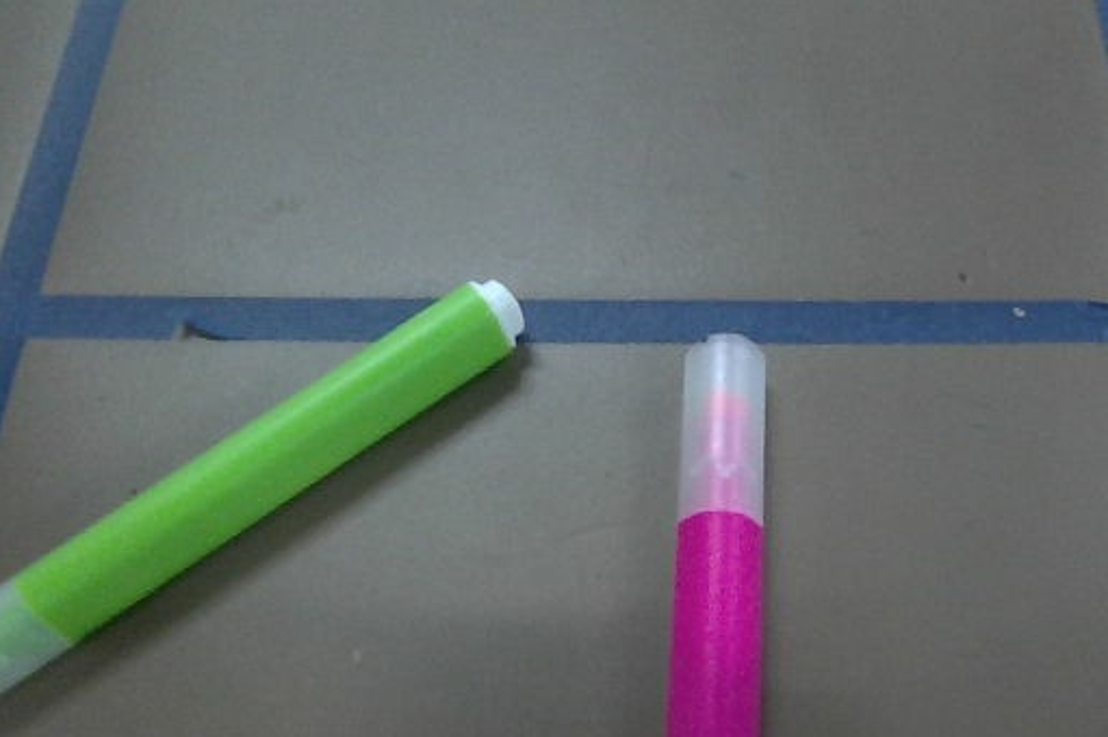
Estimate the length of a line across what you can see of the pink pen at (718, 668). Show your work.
Real size ≈ 1.5 cm
Endpoints: (671, 666), (760, 670)
Apparent size = √((760 − 671)² + (670 − 666)²) = 89 px
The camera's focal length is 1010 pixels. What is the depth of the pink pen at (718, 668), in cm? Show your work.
Distance from the camera = focal length × real size ÷ apparent size = 1010 × 1.5 ÷ 89 = 17.0 cm
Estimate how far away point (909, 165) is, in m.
0.222
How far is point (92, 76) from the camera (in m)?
0.230
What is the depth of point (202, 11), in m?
0.238
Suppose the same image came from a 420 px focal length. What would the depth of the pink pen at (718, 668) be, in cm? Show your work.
Distance from the camera = focal length × real size ÷ apparent size = 420 × 1.5 ÷ 89 = 7.1 cm
